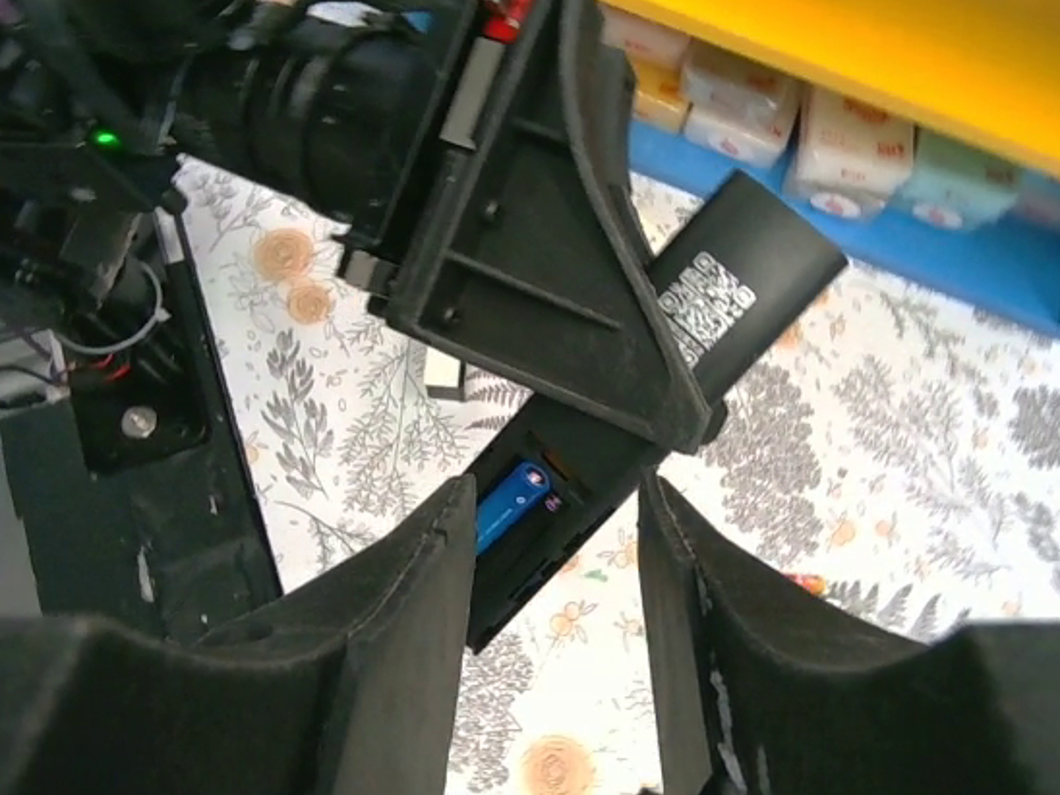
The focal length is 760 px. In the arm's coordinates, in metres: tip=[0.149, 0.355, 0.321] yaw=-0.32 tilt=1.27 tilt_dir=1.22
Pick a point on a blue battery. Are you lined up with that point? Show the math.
Blue battery: pixel (527, 486)
Where the gripper would land, going straight down: (537, 554)
Error right in the image ≈ -0.003 m
Error up in the image ≈ 0.017 m
Image right, in the arm's axes = (cos(yaw), sin(yaw)) = (cos(-0.32), sin(-0.32)) = (0.949, -0.315)
Image up, in the arm's axes = (-sin(yaw), cos(yaw)) = (0.315, 0.949)
Move = error right × image right + error up × image up = -0.003 × (0.949, -0.315) + 0.017 × (0.315, 0.949) = (0.003, 0.017) m
Goal = tip + move = (0.149, 0.355) + (0.003, 0.017) = (0.152, 0.372) m
Distance to move = √(0.003² + 0.017²) = 0.017 m
Lined up (within 0.02 m)? 0.017 < 0.02, so yes
